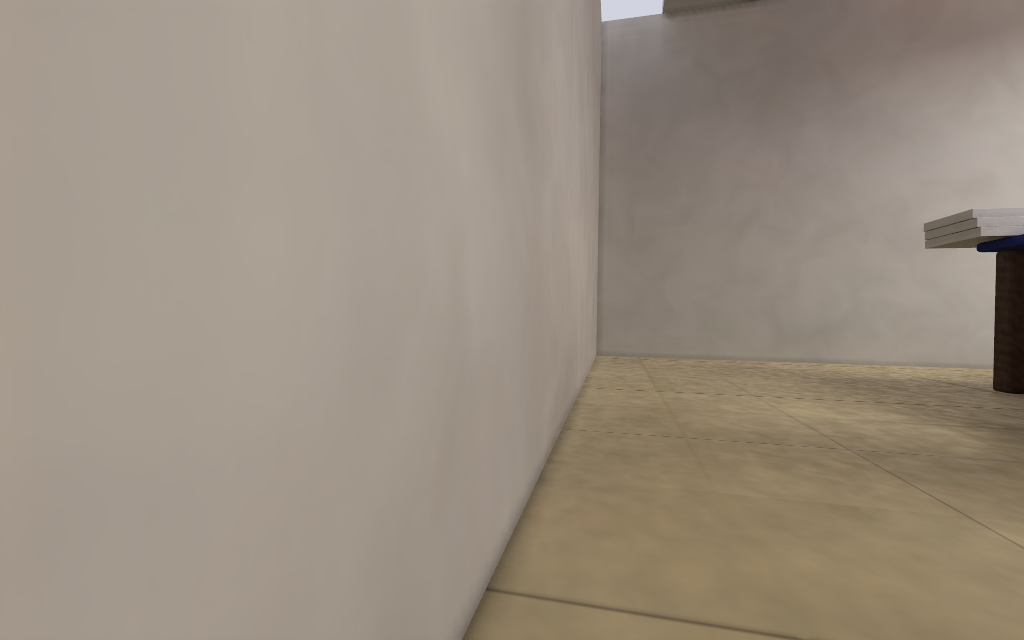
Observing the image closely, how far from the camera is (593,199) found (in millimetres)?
2950

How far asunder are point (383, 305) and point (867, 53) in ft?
15.228

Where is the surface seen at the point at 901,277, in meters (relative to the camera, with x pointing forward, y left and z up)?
(3.337, -2.946, 0.321)

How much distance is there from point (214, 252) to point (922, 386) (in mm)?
3121

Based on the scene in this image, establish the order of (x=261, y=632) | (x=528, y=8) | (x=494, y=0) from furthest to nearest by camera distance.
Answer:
(x=528, y=8) > (x=494, y=0) > (x=261, y=632)

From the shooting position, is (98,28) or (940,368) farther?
(940,368)

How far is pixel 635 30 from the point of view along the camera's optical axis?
12.349 feet

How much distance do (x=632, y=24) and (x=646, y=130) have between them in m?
0.922

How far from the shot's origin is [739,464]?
1.021 meters

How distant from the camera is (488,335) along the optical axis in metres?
0.536

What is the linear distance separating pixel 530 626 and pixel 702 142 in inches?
156.05

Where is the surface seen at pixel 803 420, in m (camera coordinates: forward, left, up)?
(1.479, -0.977, -0.337)

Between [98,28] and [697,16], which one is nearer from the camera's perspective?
[98,28]

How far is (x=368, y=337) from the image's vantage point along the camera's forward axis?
0.274 m

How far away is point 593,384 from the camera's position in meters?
2.203

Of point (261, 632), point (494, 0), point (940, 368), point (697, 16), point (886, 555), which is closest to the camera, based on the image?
point (261, 632)

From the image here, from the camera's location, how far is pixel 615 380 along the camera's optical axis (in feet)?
7.724

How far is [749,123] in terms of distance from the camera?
11.706ft

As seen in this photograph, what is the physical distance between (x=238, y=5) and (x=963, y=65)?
4918 mm

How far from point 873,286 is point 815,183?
2.971ft

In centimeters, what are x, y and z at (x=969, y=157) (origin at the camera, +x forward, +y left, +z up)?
(323.7, -335.6, 119.2)

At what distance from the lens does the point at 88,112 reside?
12.7cm

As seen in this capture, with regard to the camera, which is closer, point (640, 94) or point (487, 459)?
point (487, 459)
